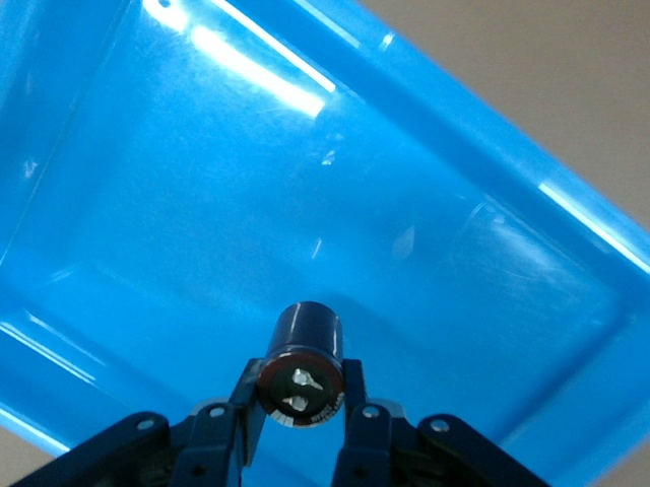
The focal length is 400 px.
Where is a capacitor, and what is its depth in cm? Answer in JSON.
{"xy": [301, 386], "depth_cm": 14.0}
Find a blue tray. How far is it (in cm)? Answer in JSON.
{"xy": [217, 162], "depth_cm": 18.9}
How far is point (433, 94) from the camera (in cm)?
14.7
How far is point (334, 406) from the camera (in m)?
0.140
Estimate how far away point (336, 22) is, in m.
0.142
